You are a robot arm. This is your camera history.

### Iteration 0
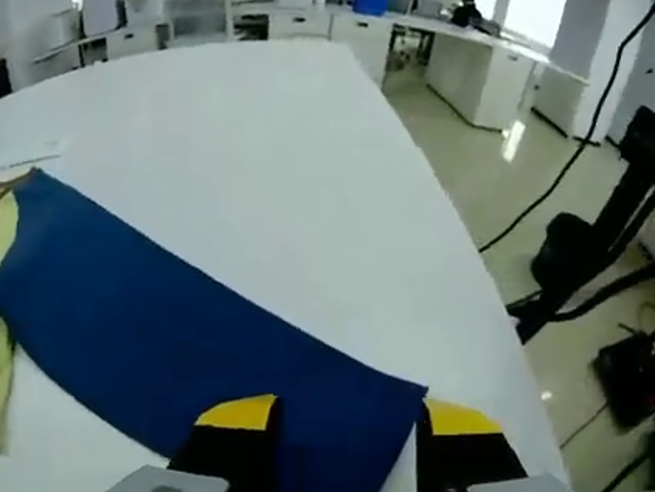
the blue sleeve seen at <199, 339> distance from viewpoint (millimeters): 163
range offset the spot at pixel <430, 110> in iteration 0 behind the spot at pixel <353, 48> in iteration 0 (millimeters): 604

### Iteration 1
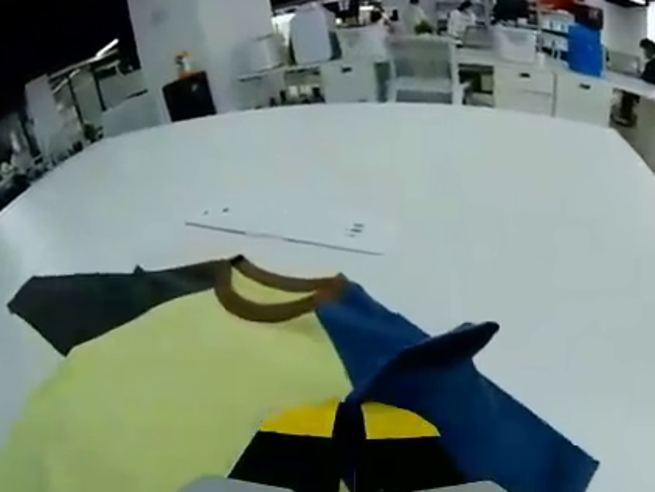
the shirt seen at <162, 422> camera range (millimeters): 196
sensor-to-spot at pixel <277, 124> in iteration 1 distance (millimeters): 765

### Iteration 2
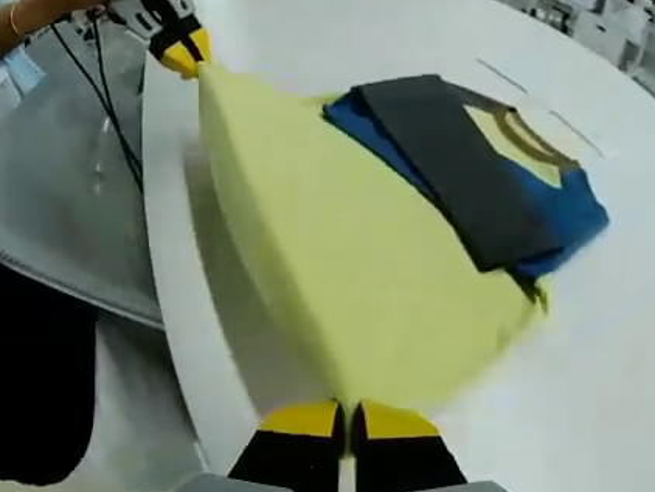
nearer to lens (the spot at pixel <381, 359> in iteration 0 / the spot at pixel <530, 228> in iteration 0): spot at pixel <381, 359> in iteration 0
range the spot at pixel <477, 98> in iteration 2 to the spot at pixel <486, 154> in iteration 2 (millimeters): 141
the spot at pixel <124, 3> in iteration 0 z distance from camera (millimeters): 1481
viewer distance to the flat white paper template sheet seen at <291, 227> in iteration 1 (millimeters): 389
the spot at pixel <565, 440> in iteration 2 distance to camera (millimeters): 162
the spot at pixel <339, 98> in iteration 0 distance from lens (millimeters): 421
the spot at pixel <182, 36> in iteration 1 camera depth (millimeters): 2344
